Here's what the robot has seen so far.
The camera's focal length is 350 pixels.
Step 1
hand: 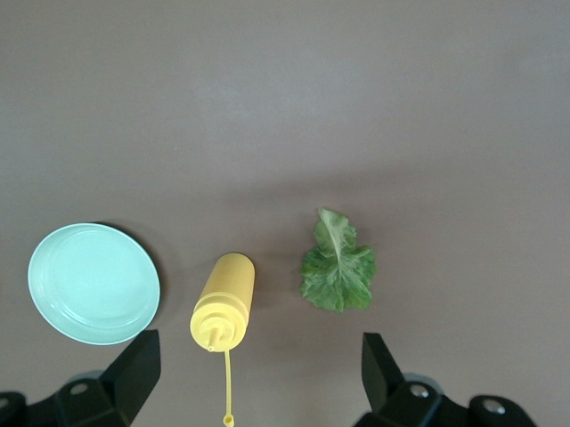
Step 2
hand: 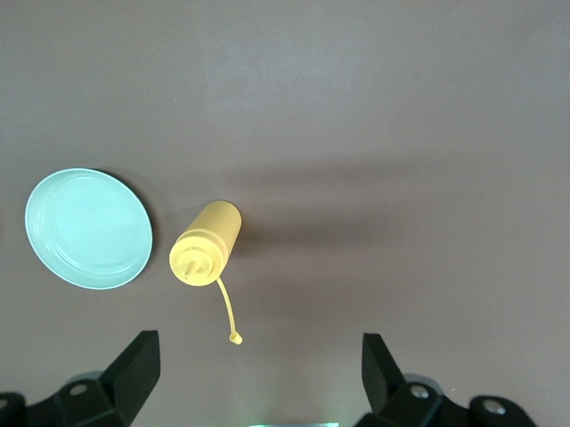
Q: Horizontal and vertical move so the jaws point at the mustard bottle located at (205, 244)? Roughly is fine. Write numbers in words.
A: left: seventy-nine millimetres / up: one millimetre
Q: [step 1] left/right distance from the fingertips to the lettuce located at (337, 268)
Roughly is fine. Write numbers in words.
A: right: ninety millimetres
